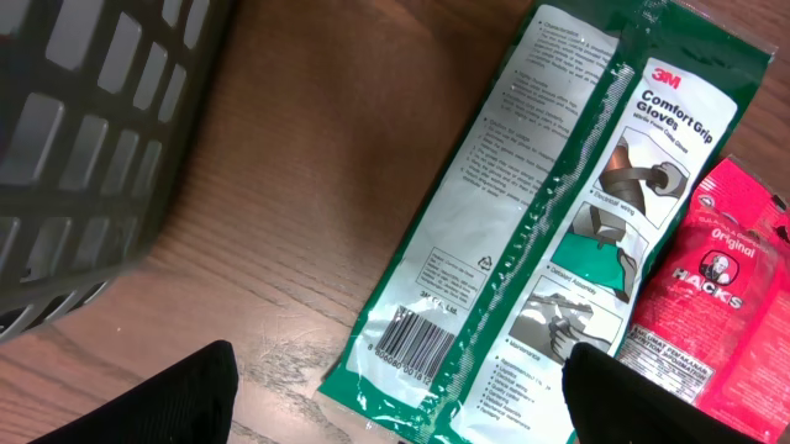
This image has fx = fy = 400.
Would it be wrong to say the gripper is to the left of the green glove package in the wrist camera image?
no
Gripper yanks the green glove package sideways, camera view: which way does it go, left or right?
left
